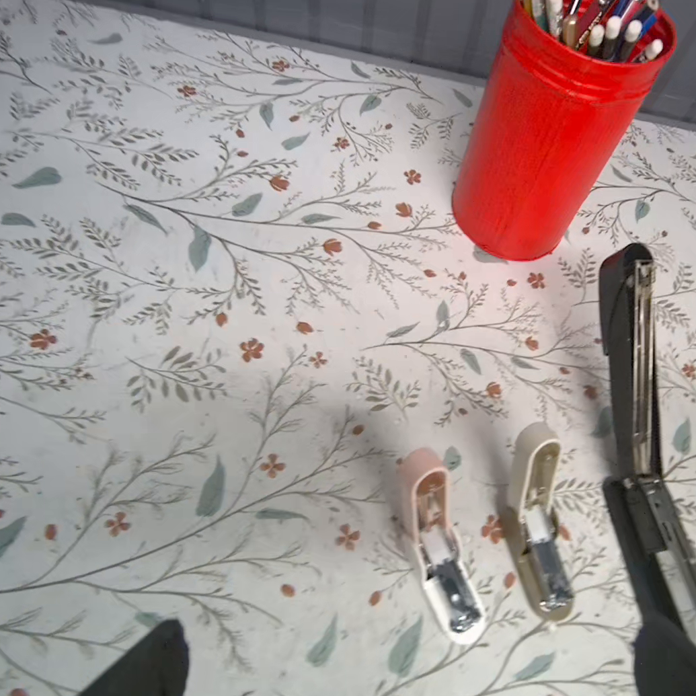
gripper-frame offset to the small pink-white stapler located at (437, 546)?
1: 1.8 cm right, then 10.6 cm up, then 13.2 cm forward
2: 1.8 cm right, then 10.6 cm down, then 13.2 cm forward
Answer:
2
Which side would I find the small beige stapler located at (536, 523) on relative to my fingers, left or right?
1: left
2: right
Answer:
2
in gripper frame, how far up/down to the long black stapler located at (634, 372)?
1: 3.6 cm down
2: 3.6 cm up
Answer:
1
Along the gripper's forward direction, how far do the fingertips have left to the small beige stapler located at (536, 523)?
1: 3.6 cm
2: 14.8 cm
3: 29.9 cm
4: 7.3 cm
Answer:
2
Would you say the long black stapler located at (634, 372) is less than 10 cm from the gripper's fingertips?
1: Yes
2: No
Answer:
2
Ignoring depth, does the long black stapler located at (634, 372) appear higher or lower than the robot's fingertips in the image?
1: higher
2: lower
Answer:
1
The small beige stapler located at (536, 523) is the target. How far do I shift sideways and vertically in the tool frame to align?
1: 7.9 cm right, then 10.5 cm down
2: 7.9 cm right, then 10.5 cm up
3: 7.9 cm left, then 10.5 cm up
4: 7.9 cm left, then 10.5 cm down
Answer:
1
